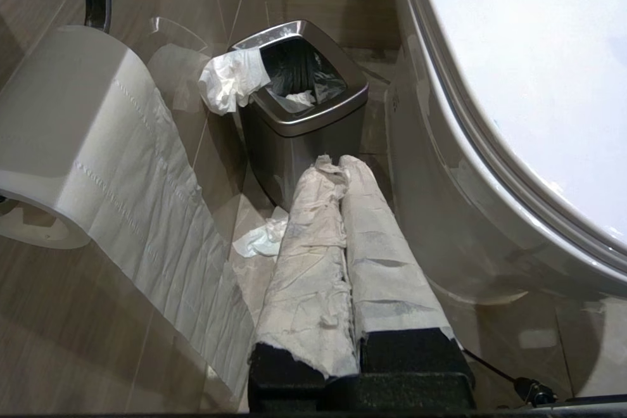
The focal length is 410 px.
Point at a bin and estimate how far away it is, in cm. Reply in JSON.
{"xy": [293, 132], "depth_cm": 61.4}
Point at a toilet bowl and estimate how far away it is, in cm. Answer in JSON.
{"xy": [544, 99], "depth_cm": 39.8}
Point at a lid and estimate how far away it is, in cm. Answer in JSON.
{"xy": [569, 49], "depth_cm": 42.9}
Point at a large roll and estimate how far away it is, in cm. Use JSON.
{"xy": [74, 144], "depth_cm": 18.6}
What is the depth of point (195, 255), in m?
0.333
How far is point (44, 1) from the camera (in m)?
0.271
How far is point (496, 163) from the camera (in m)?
0.386
